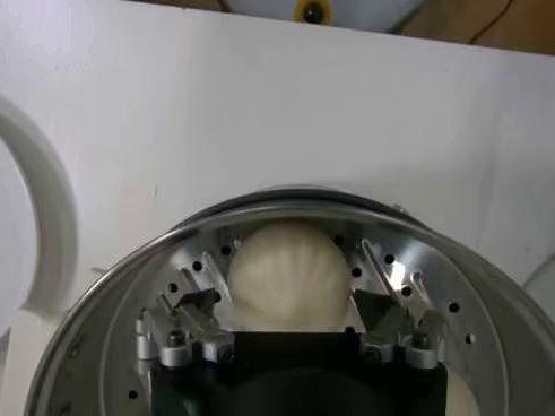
Which is at less depth: the perforated tray at column 467, row 338 or the baozi at column 287, row 275?
the baozi
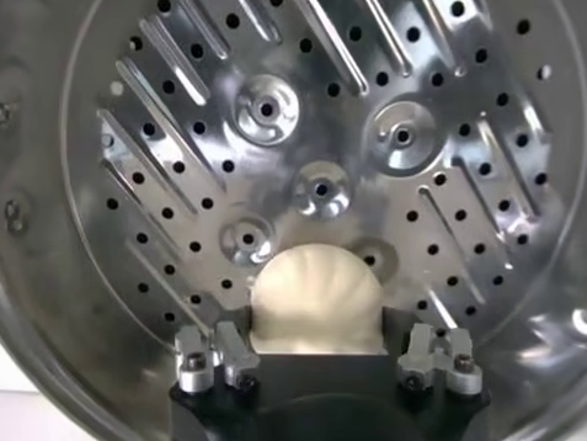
Which is at less depth: the spot at pixel column 0, row 190 or the perforated tray at column 318, row 153?
the spot at pixel column 0, row 190
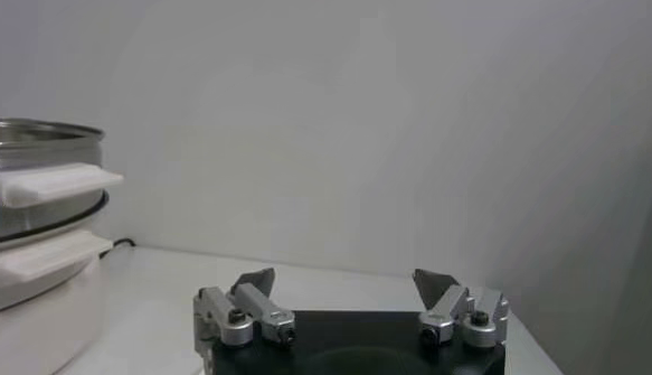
Which is at less depth: the spot at pixel column 311, row 349 or the steamer at column 22, row 161?
the spot at pixel column 311, row 349
